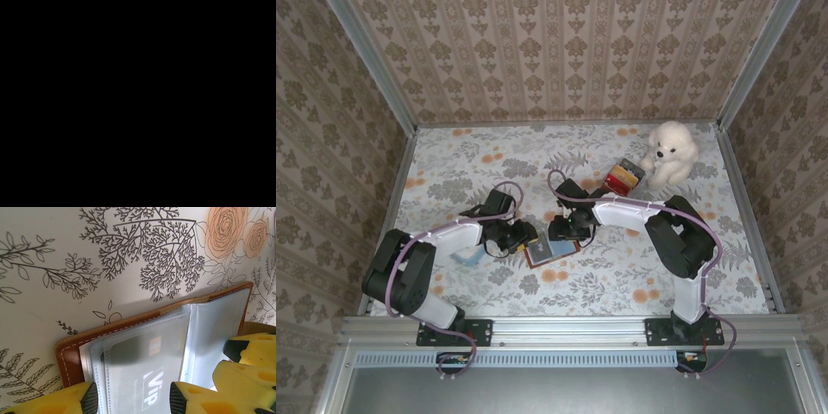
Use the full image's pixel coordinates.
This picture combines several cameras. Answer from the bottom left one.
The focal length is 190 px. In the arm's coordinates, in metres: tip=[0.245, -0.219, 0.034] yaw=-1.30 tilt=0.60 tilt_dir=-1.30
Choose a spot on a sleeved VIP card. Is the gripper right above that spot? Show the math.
Sleeved VIP card: at (143, 369)
Going straight down, the gripper lands at: (123, 378)
Gap right in the picture ≈ 0.014 m
Gap up in the picture ≈ 0.000 m
Picture right, in the arm's axes = (cos(yaw), sin(yaw)) = (cos(-1.30), sin(-1.30)) = (0.267, -0.964)
Picture up, in the arm's axes = (-sin(yaw), cos(yaw)) = (0.964, 0.267)
Move = gap right × picture right + gap up × picture up = 0.014 × (0.267, -0.964) + 0.000 × (0.964, 0.267) = (0.004, -0.013) m
Goal = tip + move = (0.245, -0.219) + (0.004, -0.013) = (0.249, -0.232) m
Distance to move = √(0.004² + (-0.013)²) = 0.014 m
Lined up (within 0.02 m)? 0.014 < 0.02, so yes
